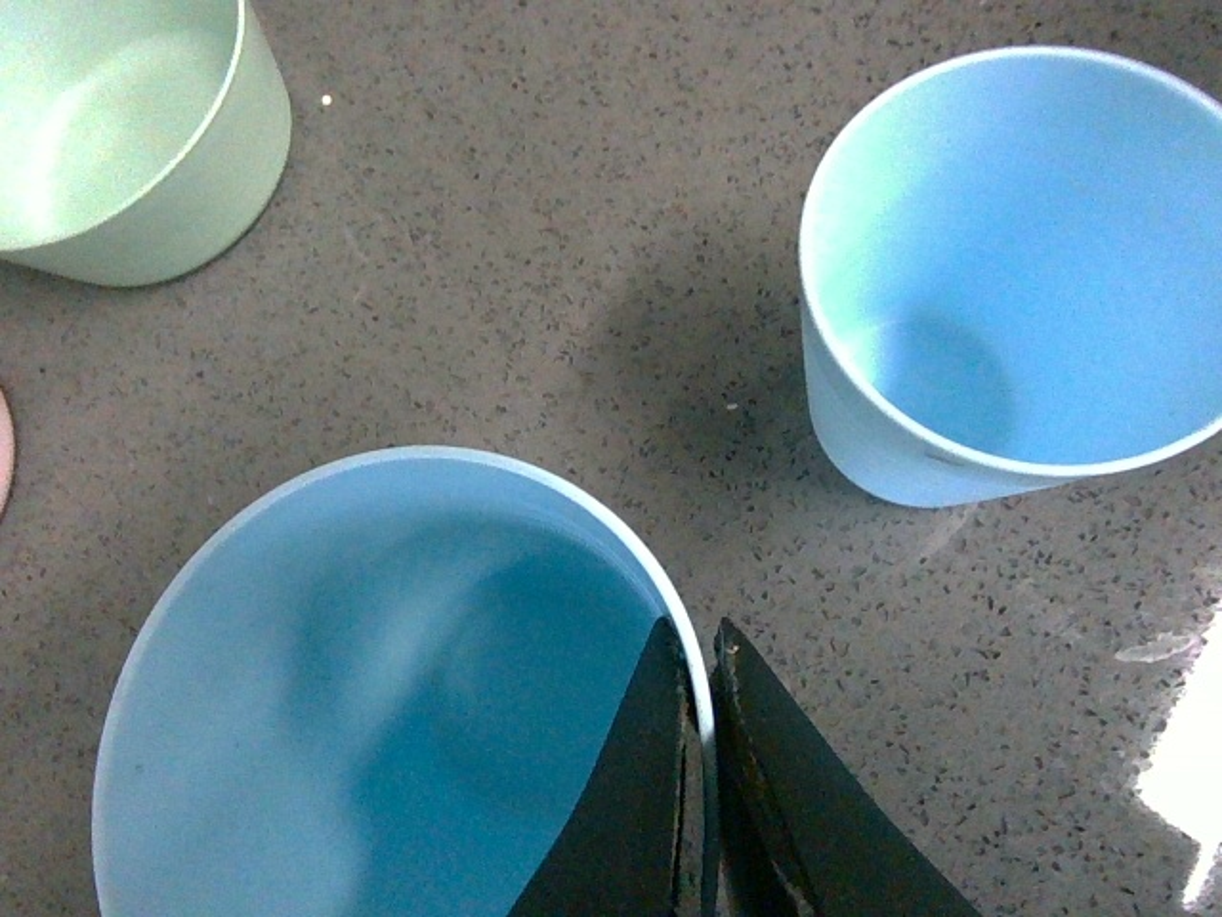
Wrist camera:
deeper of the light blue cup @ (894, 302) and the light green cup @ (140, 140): the light green cup
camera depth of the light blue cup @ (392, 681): 154 millimeters
